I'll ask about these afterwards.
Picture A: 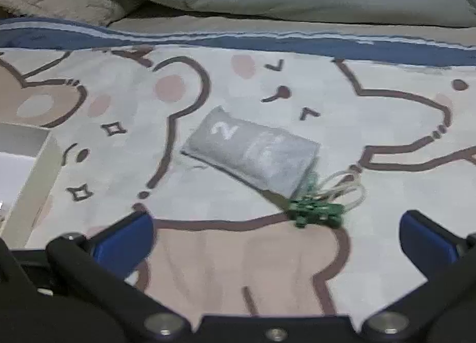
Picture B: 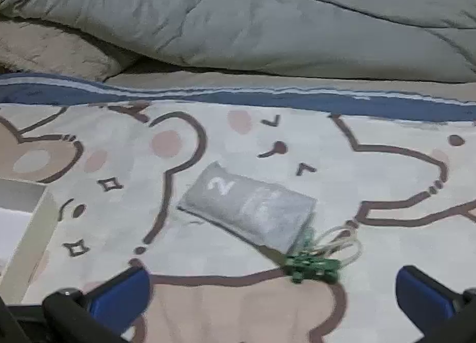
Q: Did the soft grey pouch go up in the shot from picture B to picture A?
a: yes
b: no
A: a
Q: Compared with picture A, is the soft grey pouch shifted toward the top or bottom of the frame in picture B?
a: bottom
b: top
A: a
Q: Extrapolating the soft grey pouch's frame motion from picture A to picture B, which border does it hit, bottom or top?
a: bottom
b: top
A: a
